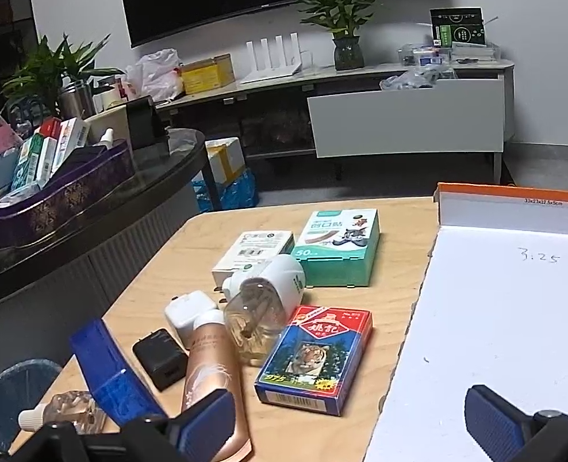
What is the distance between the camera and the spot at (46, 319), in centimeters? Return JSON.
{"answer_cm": 55.1}
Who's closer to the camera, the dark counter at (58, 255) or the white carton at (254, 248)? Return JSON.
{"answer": "white carton"}
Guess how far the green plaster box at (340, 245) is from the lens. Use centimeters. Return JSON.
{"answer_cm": 37.3}
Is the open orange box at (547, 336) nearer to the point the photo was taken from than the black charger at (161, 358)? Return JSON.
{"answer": true}
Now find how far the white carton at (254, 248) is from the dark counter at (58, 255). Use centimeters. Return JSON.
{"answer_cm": 27.5}
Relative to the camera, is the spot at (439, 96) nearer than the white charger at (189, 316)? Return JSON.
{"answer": false}
